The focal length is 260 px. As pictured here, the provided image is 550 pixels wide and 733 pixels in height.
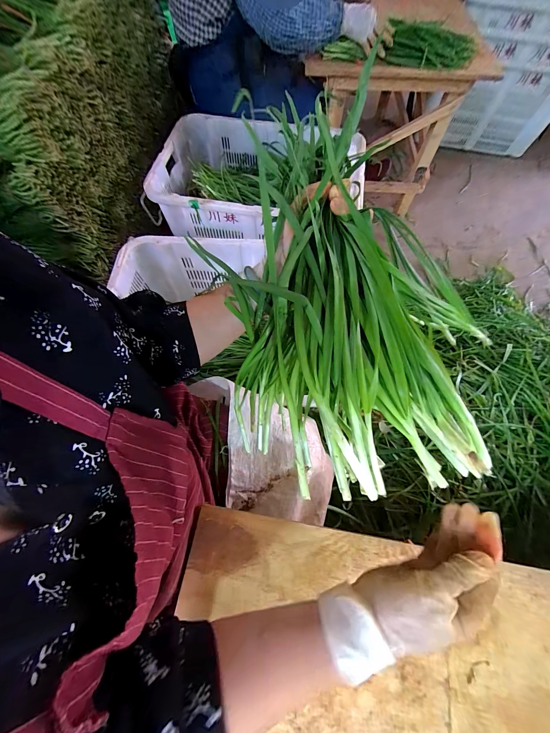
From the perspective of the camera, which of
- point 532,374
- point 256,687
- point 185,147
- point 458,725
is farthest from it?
point 185,147

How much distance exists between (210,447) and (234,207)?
0.72 m

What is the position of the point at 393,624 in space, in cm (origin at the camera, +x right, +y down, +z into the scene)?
(8.9, 19.4, 19.8)

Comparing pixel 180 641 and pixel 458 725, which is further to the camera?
pixel 458 725

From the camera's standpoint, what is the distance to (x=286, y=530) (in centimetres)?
34.0

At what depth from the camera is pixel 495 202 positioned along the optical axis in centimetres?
138.2

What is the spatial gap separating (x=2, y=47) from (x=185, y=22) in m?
0.53

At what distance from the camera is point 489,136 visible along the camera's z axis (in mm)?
1513

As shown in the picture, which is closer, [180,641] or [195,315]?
[180,641]

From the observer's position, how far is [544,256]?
4.123 feet

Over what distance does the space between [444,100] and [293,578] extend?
4.739 feet

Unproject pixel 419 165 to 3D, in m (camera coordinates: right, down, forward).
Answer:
(0.612, -0.848, 1.114)

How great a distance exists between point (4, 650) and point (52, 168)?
0.96 metres

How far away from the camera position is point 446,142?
149.1 cm

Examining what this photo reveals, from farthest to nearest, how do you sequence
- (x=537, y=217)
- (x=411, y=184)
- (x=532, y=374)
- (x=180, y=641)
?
(x=537, y=217)
(x=411, y=184)
(x=532, y=374)
(x=180, y=641)

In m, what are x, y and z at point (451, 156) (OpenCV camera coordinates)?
(1.024, -1.220, 1.534)

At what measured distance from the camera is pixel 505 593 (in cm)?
31.3

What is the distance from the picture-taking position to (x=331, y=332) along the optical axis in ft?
0.72

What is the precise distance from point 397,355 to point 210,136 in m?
1.26

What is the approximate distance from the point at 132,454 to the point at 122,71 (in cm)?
121.2

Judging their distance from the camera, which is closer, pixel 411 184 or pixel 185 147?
pixel 185 147

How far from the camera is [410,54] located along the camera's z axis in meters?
0.83

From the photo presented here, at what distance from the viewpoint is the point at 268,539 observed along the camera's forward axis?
0.34m
